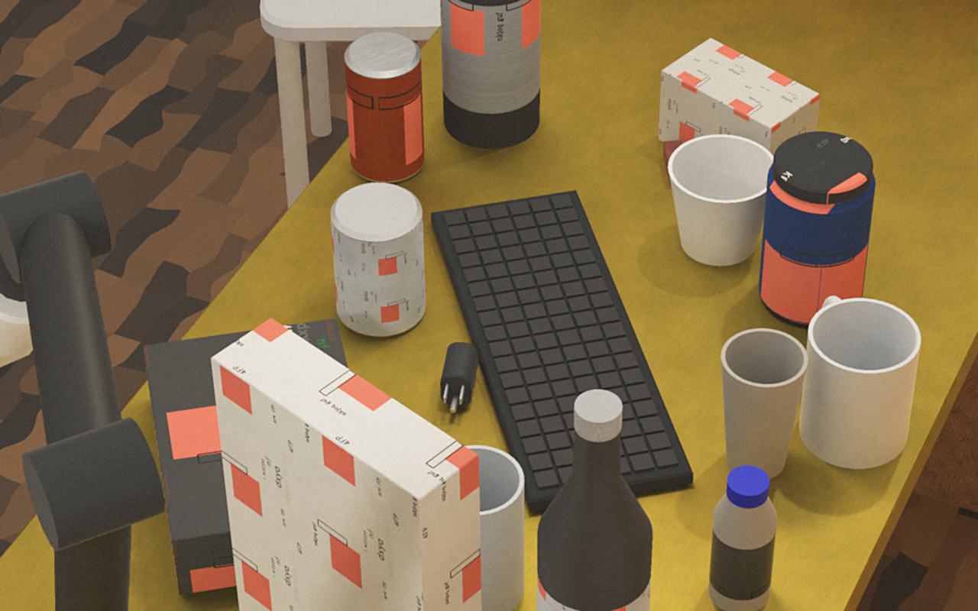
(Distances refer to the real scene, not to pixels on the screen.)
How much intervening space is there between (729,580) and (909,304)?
0.383m

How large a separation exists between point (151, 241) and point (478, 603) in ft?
5.680

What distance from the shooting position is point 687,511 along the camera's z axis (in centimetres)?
192.2

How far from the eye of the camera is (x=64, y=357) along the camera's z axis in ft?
4.413

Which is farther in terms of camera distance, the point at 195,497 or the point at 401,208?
the point at 401,208

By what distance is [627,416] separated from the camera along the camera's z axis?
197.6 centimetres

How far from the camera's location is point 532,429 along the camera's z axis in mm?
1967

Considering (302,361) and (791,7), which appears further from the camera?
(791,7)

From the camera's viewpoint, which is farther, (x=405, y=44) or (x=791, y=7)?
(x=791, y=7)

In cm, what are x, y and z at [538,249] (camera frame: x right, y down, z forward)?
(4.2, -4.8, 213.0)

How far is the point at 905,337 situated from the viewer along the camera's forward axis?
6.381ft

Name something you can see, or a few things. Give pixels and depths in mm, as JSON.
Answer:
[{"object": "plug", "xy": [458, 375], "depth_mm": 1988}, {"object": "box", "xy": [732, 99], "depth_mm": 2184}]

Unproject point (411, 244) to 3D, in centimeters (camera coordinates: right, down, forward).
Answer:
(-6.2, -4.9, 202.0)

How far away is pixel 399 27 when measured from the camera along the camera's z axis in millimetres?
2870

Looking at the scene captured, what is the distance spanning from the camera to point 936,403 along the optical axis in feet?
6.589

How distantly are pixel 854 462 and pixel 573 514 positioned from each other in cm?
40.5

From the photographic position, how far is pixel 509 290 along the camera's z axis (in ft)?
6.862

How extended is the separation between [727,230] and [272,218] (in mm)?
1321
